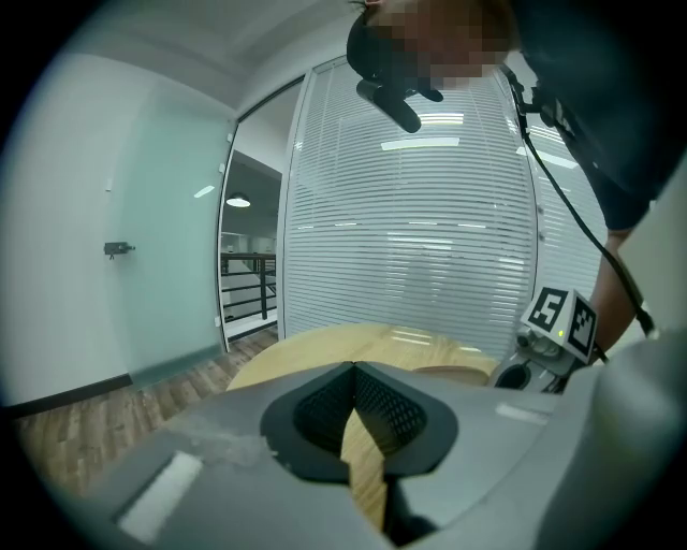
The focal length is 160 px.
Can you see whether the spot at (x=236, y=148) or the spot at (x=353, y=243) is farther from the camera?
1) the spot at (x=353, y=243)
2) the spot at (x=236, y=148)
2)
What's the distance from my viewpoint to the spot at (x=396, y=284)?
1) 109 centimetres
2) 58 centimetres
2)
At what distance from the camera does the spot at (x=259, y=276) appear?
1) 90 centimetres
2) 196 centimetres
2)
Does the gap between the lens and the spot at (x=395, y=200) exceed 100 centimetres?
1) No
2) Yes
1)
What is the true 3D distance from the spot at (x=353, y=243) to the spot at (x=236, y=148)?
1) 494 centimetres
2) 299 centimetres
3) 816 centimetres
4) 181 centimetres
4)
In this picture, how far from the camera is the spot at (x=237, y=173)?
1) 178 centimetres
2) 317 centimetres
1)
